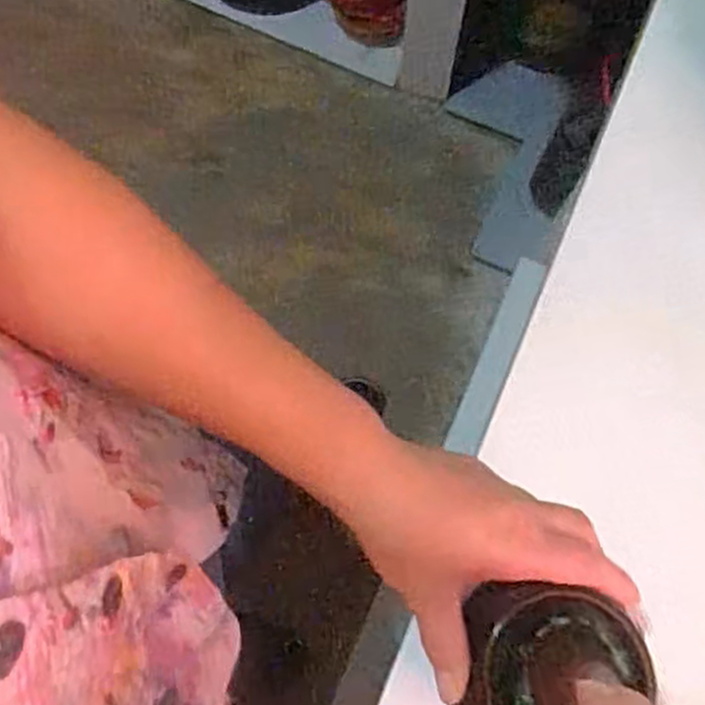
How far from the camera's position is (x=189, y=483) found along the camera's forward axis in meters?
0.392

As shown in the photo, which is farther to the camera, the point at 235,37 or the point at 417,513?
the point at 235,37

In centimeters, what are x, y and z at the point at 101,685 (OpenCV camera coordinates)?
(-8.0, 10.5, 26.5)

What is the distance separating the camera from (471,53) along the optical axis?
51.95 inches

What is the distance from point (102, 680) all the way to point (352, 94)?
128.0 centimetres

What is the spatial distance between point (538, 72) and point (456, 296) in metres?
0.406

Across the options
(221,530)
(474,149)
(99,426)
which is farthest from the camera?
(474,149)

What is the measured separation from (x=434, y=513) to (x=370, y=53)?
125.0 cm

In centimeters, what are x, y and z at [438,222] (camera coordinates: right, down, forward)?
(15.0, -22.7, 134.5)

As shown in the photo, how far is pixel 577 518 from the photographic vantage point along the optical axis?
40.1 centimetres

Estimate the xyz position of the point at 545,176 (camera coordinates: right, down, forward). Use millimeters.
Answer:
(325, -297, 1292)

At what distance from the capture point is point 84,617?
235 millimetres

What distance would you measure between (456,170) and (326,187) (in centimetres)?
23.8

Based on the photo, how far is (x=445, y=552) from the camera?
353 mm

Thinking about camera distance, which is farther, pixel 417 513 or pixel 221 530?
pixel 221 530

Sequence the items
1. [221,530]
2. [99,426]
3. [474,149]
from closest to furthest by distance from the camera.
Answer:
[99,426] → [221,530] → [474,149]

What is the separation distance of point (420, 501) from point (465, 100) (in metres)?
1.136

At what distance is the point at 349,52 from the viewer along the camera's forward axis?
4.754 feet

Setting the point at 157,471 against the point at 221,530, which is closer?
the point at 157,471

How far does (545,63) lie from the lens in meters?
1.278

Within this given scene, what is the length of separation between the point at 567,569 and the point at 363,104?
1.164 m

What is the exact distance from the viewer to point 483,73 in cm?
132.9

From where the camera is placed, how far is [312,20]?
1409 millimetres
